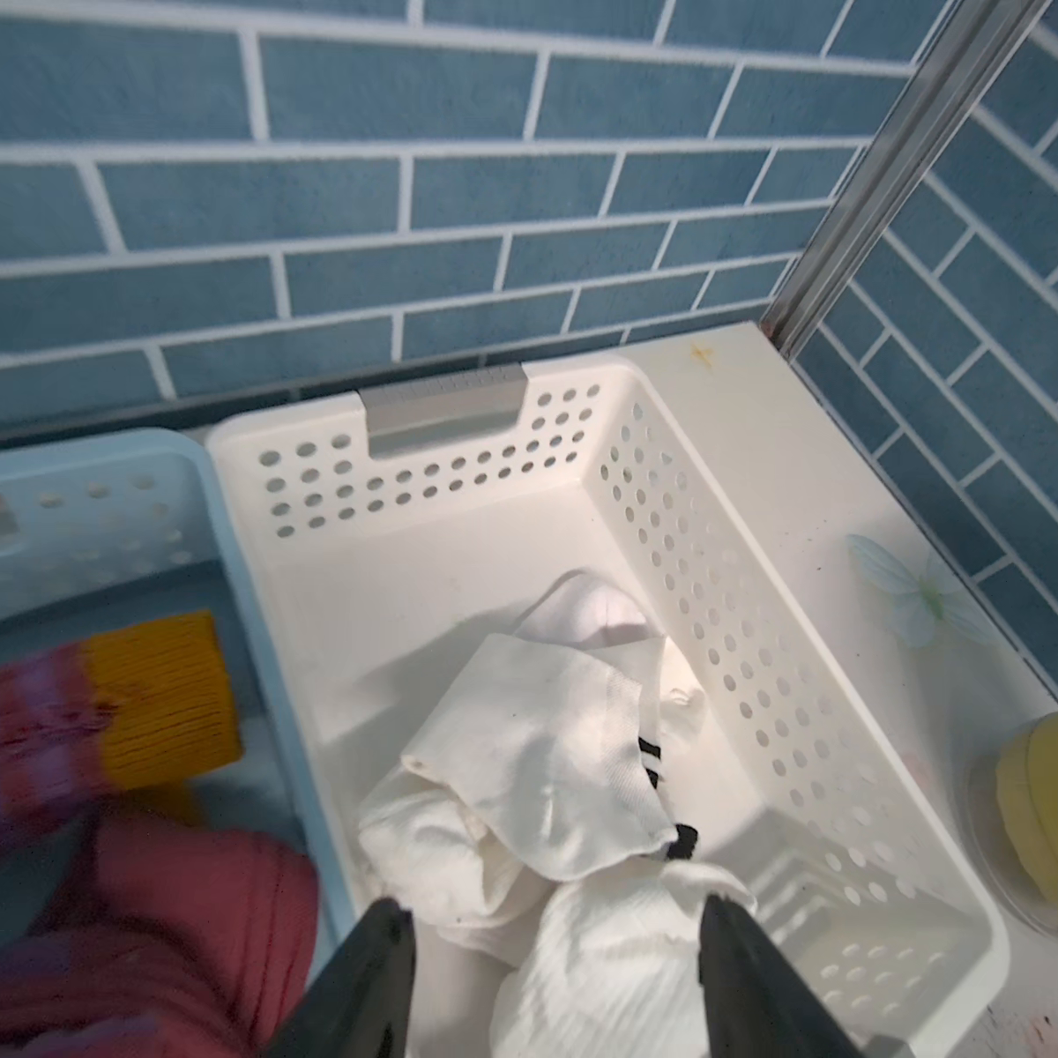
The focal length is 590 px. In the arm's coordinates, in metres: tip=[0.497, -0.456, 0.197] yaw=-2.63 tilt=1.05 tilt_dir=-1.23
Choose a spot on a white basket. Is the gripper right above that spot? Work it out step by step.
White basket: at (721, 568)
Spot straight below the gripper: (447, 935)
Error right in the picture ≈ 0.113 m
Error up in the picture ≈ 0.142 m
Picture right, in the arm's axes = (cos(yaw), sin(yaw)) = (cos(-2.63), sin(-2.63)) = (-0.872, -0.490)
Picture up, in the arm's axes = (-sin(yaw), cos(yaw)) = (0.490, -0.872)
Move = error right × picture right + error up × picture up = 0.113 × (-0.872, -0.490) + 0.142 × (0.490, -0.872) = (-0.029, -0.179) m
Goal = tip + move = (0.497, -0.456) + (-0.029, -0.179) = (0.468, -0.635) m
Length of the move = √((-0.029)² + (-0.179)²) = 0.181 m
Lined up (within 0.02 m)? 0.181 ≥ 0.02, so no
